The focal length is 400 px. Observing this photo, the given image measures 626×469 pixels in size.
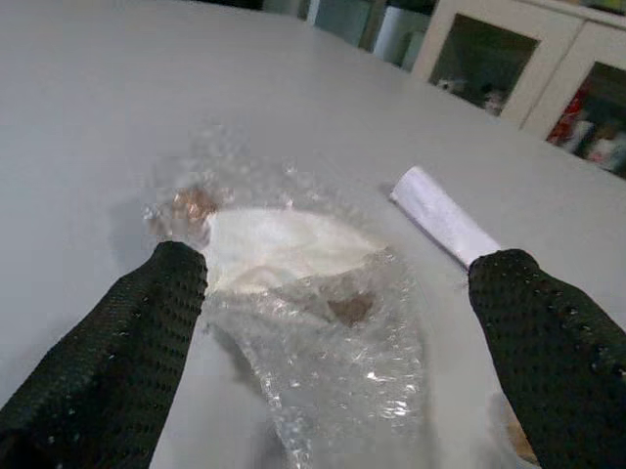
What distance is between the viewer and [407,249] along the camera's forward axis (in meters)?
0.264

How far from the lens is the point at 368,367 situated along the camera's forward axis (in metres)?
0.133

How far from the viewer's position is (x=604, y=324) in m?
0.066

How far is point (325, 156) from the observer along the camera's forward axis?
0.340m

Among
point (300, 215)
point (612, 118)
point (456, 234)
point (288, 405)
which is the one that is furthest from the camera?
point (612, 118)

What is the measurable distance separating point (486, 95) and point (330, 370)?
1201 millimetres

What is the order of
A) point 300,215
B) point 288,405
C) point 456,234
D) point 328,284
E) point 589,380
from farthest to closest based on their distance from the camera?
1. point 456,234
2. point 300,215
3. point 328,284
4. point 288,405
5. point 589,380

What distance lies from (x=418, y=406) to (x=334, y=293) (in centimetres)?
6.5

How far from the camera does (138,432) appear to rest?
0.066 m

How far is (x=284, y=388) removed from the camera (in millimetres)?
121

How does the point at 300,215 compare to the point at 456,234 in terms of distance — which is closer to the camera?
the point at 300,215

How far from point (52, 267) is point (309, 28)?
31.22 inches

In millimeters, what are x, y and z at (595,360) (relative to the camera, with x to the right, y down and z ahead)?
(44, 20, 61)

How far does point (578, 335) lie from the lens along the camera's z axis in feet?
0.214

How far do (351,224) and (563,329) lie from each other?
123mm

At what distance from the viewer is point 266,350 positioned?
12.6 cm

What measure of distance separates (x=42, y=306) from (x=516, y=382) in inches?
6.70

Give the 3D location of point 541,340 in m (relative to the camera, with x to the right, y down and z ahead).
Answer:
(0.043, 0.021, 0.074)

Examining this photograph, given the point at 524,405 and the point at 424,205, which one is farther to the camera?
the point at 424,205

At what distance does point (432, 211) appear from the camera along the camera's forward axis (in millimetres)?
280

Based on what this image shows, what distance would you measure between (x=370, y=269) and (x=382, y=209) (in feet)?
0.457

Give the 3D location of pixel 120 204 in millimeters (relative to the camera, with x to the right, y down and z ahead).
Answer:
(-107, -14, 221)

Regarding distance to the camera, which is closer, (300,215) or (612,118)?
(300,215)
